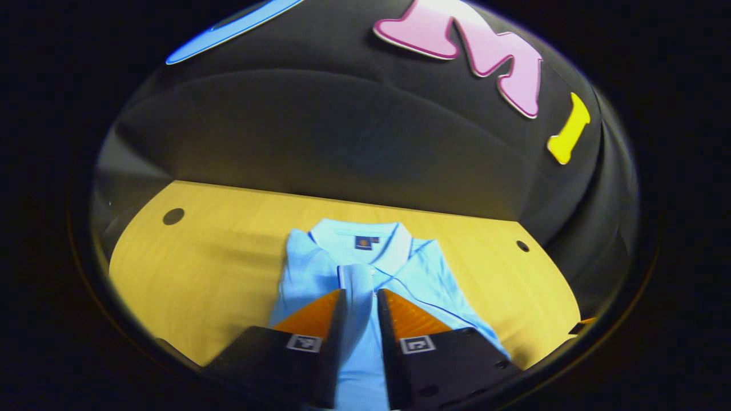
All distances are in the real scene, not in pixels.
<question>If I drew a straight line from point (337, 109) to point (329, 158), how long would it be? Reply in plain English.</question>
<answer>Looks like 89 mm.</answer>
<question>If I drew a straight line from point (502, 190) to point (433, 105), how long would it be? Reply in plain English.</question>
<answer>Looks like 291 mm.</answer>
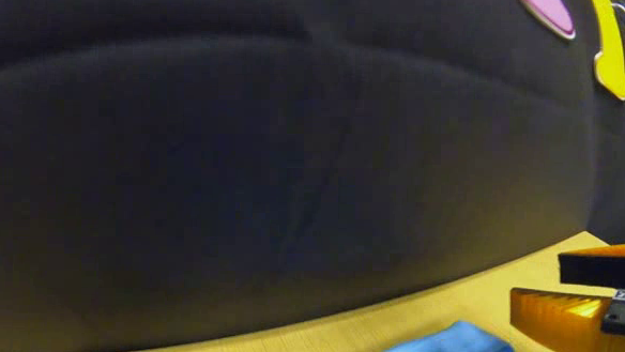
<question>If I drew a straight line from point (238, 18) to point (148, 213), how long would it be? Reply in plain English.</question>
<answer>Looks like 105 mm.</answer>
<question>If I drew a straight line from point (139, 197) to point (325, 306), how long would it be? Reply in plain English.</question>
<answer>Looks like 187 mm.</answer>
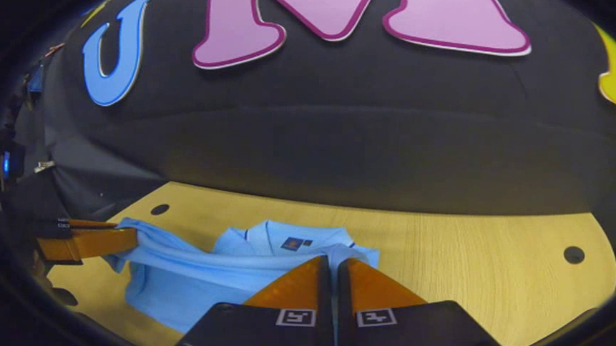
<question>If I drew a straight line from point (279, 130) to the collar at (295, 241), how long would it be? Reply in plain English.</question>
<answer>Looks like 201 mm.</answer>
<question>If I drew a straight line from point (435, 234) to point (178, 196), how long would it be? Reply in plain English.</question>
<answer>Looks like 636 mm.</answer>
